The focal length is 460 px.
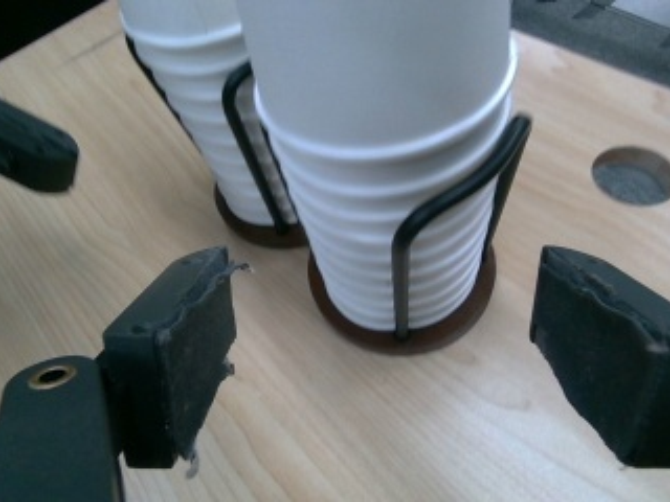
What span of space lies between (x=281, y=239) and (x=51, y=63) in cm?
36.5

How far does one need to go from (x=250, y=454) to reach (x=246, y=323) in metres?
0.073

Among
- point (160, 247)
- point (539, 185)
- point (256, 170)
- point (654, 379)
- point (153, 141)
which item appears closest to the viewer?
point (654, 379)

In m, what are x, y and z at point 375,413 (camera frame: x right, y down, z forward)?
(0.021, 0.083, 0.231)

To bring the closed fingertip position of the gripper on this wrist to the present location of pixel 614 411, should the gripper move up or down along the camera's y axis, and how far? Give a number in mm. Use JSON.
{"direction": "down", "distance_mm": 20}

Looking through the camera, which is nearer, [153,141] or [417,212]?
[417,212]

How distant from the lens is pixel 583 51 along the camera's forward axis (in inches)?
51.51

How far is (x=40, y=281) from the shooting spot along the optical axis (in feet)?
1.037

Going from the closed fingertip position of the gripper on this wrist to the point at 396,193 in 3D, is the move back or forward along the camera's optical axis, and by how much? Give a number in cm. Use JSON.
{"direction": "forward", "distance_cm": 3.2}

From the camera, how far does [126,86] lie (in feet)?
1.390

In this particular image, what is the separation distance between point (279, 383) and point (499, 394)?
115mm

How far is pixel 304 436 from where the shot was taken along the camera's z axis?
23.2 centimetres

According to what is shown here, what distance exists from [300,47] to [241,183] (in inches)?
5.81

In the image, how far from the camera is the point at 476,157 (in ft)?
0.470

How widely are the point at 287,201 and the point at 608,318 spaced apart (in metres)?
0.208

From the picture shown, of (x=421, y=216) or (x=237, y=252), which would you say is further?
(x=237, y=252)

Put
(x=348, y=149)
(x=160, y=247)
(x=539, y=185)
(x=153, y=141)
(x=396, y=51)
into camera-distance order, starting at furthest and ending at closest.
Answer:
(x=153, y=141) → (x=160, y=247) → (x=539, y=185) → (x=348, y=149) → (x=396, y=51)

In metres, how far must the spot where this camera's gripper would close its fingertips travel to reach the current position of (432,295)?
0.102

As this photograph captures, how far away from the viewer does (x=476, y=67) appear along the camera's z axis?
123 mm

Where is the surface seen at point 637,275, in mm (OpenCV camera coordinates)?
(167, 13, 246)

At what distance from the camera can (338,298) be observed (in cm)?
23.5

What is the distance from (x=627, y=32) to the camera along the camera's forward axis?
1.319 meters

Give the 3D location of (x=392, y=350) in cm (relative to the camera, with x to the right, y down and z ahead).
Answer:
(3.1, 5.2, 23.9)

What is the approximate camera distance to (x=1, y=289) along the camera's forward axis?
318mm

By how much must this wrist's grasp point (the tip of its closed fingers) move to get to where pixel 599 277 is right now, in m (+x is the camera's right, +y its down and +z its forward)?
(0.037, -0.002, -0.030)

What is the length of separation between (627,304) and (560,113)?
290mm

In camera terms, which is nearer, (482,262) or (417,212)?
(417,212)
